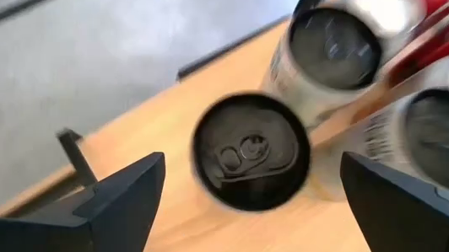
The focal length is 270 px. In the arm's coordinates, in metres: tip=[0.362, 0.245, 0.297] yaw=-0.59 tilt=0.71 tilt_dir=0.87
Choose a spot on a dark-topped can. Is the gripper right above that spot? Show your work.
Dark-topped can: at (249, 162)
Where the gripper would land: (245, 167)
Error right in the picture ~ 0.002 m
Error up in the picture ~ 0.003 m
Picture right, in the arm's axes = (cos(yaw), sin(yaw)) = (cos(-0.59), sin(-0.59)) = (0.831, -0.556)
Picture up, in the arm's axes = (-sin(yaw), cos(yaw)) = (0.556, 0.831)
Move = error right * picture right + error up * picture up = 0.002 * (0.831, -0.556) + 0.003 * (0.556, 0.831) = (0.003, 0.001) m
Target = tip + move = (0.362, 0.245) + (0.003, 0.001) = (0.365, 0.246) m
Length of the move = sqrt(0.003**2 + 0.001**2) = 0.003 m
Lined up (within 0.02 m)? 0.003 < 0.02, so yes
